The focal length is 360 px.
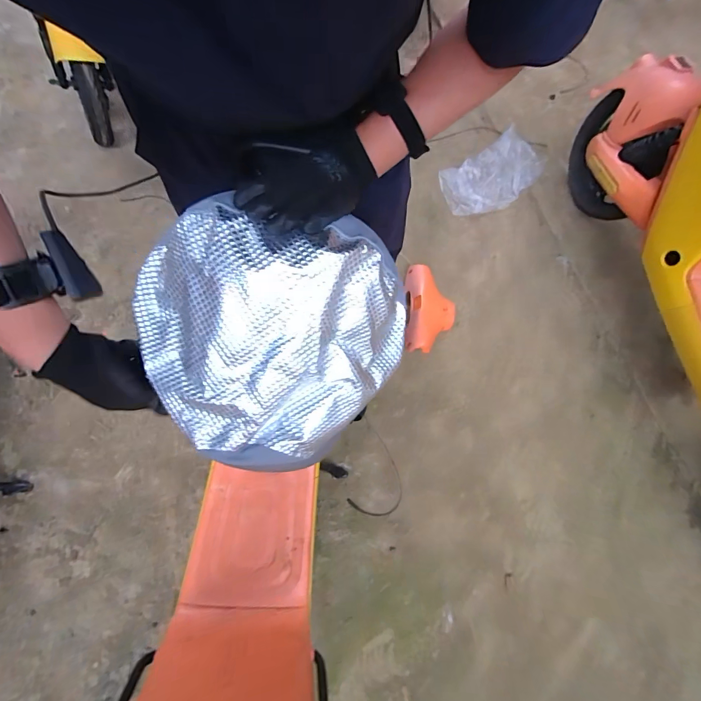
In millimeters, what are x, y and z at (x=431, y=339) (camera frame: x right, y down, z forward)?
(275, -39, 1215)

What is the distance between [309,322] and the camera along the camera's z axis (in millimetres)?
373

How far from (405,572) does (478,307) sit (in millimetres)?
882

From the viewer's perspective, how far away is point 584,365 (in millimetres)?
1209

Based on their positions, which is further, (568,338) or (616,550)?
(568,338)

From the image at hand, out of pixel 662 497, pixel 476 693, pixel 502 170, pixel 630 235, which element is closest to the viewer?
pixel 476 693

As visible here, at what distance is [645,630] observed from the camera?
38.49 inches

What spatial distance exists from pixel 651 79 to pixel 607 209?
387 mm

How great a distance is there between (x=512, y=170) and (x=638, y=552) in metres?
1.339

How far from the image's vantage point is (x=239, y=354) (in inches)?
14.95

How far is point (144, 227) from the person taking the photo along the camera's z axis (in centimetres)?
144.9

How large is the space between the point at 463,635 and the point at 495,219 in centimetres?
134.8

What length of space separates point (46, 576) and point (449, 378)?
1.384 metres

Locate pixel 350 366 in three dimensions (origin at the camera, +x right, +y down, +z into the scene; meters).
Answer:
(0.000, 0.019, 0.422)

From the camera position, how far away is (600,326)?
124.8 centimetres

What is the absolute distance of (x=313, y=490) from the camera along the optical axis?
890 millimetres

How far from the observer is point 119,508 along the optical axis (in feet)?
3.743

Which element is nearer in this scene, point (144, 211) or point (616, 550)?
point (616, 550)

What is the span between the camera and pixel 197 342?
0.385m

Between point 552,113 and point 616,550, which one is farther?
point 552,113

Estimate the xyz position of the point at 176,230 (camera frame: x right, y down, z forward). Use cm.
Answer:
(-18.8, -12.9, 38.7)

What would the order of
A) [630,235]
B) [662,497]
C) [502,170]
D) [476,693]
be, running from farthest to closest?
[502,170]
[630,235]
[662,497]
[476,693]

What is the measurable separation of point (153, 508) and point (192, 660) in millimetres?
553
